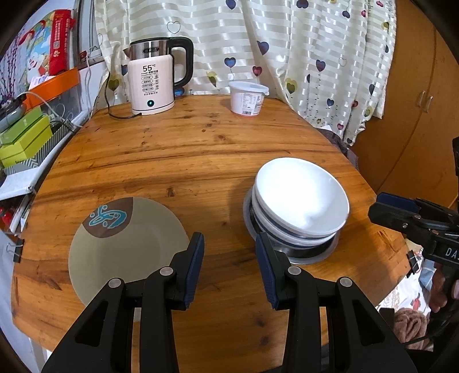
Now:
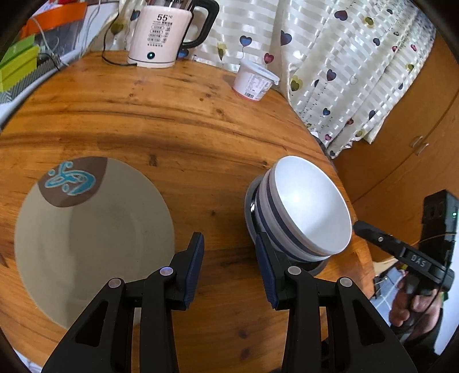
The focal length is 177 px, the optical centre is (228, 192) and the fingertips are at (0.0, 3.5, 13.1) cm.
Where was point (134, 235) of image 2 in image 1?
[159, 249]
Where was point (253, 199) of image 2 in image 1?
[251, 205]
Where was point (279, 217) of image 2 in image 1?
[268, 217]
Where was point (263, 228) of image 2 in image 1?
[262, 228]
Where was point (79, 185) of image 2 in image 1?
[115, 220]
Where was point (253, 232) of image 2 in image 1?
[254, 233]
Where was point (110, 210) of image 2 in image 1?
[140, 234]
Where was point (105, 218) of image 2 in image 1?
[137, 240]
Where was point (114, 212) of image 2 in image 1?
[143, 235]
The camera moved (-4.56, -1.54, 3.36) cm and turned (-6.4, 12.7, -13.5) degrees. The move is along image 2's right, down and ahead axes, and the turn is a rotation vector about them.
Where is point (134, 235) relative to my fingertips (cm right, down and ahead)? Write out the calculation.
In image 1: (159, 249)
Lens distortion: noticeable, but triangulation still works here
Without the rotation = (159, 249) rotated by (6.4, -12.7, 13.5) degrees = (101, 210)
Parallax in x = 101 - 134 = -33 px
Pixels from centre = 101 - 228 = -127 px
Depth = (focal length · move right - pixels from centre · move ahead) / parallax = (177 · (-4.56) - (-127) · 3.36) / (-33) = (-807.12 - (-426.72)) / (-33) = -380.4 / (-33) = 11.5 cm
Right of the camera ≈ -6.9 cm
Down from the camera ≈ 3.2 cm
Offset = (right, down, depth) - fingertips = (-6.9, 3.2, 11.5) - (0.0, 3.5, 13.1) = (-6.9, -0.3, -1.6) cm
If I closed now, would that point be between the fingertips? no
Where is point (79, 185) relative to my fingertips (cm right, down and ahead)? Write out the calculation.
In image 1: (115, 220)
Lens distortion: too large to triangulate
Estimated depth ≈ 11.4 cm
Right of the camera ≈ -13.1 cm
Down from the camera ≈ -0.6 cm
Offset = (right, down, depth) - fingertips = (-13.1, -0.6, 11.4) - (0.0, 3.5, 13.1) = (-13.1, -4.1, -1.7) cm
If I closed now, would that point be between the fingertips? no
